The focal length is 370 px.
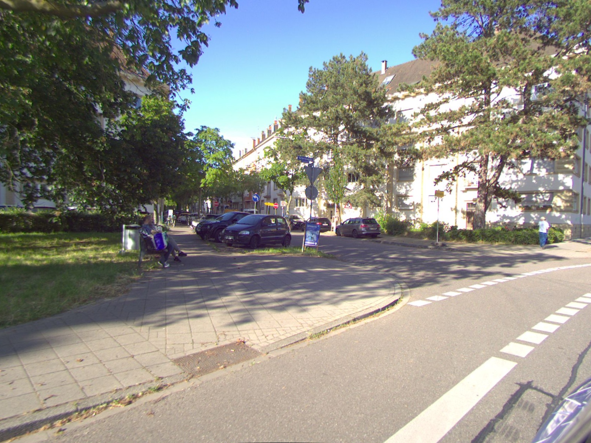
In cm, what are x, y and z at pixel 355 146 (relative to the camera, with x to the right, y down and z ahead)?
(570, -682, 3487)

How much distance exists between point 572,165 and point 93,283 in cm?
3671

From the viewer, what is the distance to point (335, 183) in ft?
104

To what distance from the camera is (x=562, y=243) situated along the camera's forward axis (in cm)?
2401

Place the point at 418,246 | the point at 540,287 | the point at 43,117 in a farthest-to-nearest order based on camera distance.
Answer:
1. the point at 418,246
2. the point at 43,117
3. the point at 540,287

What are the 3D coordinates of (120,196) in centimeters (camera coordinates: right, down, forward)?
(-559, -78, 1152)

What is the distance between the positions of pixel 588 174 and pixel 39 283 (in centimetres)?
4404

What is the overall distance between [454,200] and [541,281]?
98.5ft

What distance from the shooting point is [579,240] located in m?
27.3

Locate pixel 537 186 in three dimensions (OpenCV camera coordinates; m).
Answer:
(21.16, -2.91, 32.81)

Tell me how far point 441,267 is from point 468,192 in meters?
28.7

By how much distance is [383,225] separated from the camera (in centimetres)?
3064

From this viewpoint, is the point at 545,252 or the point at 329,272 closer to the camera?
the point at 329,272

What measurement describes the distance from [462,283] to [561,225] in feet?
80.8

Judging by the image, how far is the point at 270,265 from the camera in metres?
10.0

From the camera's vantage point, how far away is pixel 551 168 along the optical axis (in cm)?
3220

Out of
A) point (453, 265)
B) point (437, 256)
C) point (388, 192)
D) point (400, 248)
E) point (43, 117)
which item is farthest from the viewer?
point (388, 192)

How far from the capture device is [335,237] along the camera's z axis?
994 inches

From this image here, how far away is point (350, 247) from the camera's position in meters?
18.0

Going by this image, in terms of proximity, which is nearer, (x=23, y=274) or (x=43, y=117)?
(x=23, y=274)

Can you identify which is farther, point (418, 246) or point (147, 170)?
point (418, 246)

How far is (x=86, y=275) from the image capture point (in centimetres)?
680

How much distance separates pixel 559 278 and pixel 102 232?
2000 centimetres
